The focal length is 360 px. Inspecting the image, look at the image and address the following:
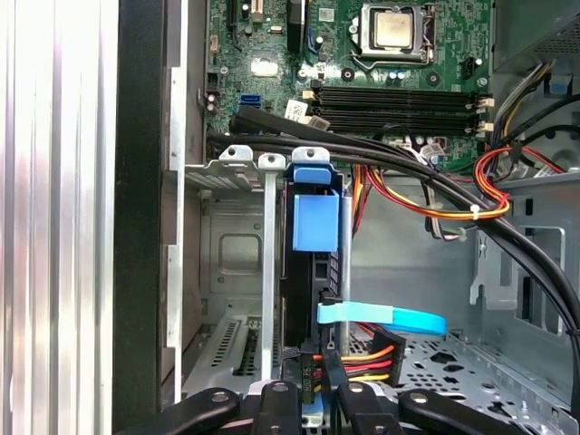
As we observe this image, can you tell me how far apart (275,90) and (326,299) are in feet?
0.672

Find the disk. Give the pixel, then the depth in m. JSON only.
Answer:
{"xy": [303, 290], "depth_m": 0.170}

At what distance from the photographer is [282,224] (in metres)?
0.173

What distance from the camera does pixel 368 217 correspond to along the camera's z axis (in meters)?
0.325

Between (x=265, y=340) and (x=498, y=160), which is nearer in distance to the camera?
(x=265, y=340)

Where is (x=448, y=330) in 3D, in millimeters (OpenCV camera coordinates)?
(145, 99, 327)

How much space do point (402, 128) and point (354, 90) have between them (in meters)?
0.051

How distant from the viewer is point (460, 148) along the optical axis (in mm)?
311

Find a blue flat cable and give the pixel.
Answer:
(384, 319)

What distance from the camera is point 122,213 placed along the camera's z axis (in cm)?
14.4

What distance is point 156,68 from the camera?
5.68 inches

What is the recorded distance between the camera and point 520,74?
318mm

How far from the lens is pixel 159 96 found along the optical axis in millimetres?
145

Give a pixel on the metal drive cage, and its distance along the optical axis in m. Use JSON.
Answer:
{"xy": [227, 168], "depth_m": 0.184}

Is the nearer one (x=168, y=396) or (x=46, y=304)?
(x=168, y=396)

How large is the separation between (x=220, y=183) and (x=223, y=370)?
126 mm

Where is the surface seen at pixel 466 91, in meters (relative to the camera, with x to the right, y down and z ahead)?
(0.153, -0.114, 0.309)

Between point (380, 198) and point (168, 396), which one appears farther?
point (380, 198)

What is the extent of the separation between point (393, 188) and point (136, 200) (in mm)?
239

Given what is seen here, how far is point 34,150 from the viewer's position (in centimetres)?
31.1
